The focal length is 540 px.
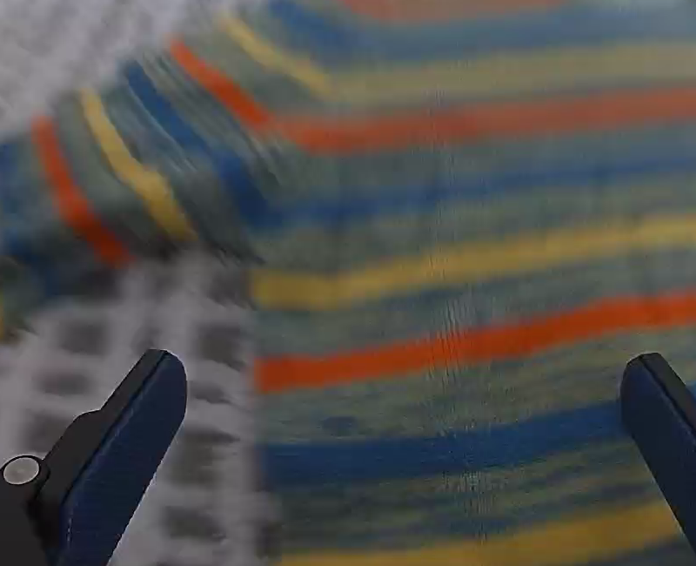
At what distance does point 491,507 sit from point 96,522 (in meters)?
0.088

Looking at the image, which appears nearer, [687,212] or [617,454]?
[617,454]

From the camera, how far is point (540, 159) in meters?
0.170

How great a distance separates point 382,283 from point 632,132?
0.345ft

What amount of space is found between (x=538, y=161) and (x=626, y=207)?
3.4 centimetres

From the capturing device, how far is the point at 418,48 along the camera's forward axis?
209 mm

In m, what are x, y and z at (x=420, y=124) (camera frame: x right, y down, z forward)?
(0.026, -0.057, 0.186)

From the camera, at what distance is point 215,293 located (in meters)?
0.170

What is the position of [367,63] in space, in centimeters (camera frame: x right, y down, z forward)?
(0.7, -9.1, 21.0)

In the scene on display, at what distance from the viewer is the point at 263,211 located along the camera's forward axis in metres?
0.179

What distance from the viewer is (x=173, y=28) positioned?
0.839 ft

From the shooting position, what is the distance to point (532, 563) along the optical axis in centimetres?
11.0

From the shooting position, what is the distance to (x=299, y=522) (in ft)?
0.418

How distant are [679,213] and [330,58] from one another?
154mm

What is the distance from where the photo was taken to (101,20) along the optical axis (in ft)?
0.899

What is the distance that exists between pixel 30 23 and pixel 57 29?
0.039 m

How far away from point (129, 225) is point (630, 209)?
0.566 ft

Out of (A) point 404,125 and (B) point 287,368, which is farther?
(A) point 404,125

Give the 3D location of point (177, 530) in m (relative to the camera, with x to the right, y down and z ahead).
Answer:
(-0.047, 0.069, 0.131)

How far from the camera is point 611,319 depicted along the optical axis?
13.7 centimetres

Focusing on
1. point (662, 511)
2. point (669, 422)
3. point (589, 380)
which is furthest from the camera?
point (589, 380)

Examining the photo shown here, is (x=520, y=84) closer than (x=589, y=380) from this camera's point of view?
No

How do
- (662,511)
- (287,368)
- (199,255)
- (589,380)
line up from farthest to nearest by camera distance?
(199,255) > (287,368) > (589,380) > (662,511)
